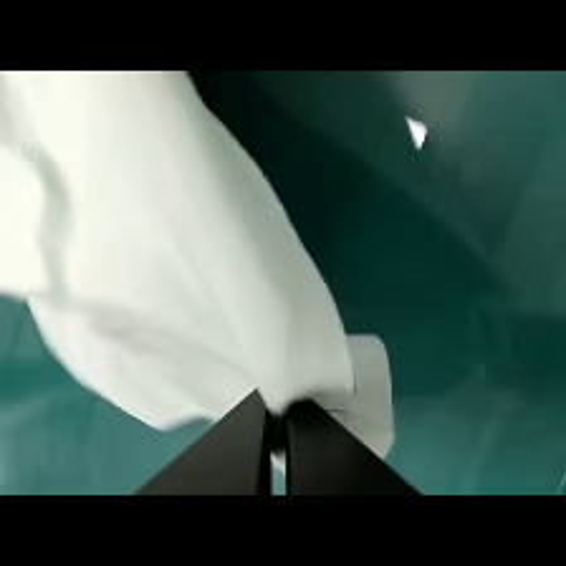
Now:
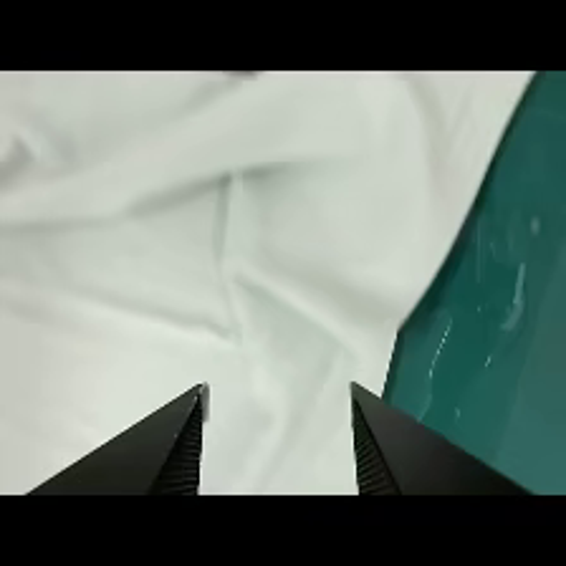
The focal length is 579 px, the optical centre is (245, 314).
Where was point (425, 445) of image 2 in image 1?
on the gripper
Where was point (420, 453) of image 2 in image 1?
on the gripper
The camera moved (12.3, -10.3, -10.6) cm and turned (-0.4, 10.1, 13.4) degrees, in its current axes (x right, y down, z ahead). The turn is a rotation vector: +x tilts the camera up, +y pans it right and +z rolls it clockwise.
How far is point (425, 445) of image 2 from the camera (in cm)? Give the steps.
Same point in image 1: it moves with the camera, so can't triangulate
Depth ≈ 12.4 cm
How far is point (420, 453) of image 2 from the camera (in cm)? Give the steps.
Same point in image 1: it moves with the camera, so can't triangulate
Depth ≈ 12.0 cm
